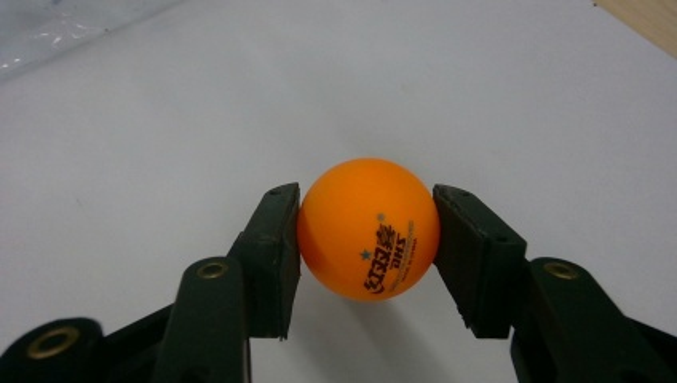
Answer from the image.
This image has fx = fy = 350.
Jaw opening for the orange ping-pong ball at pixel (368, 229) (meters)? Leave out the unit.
0.034
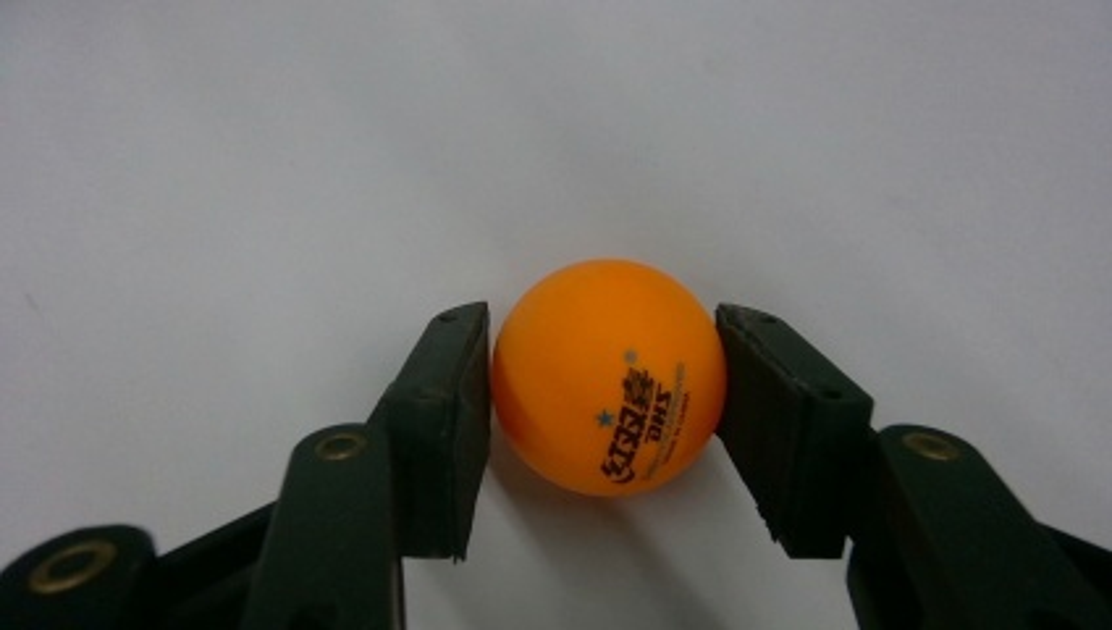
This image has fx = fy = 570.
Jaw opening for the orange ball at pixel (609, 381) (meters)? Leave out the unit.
0.033
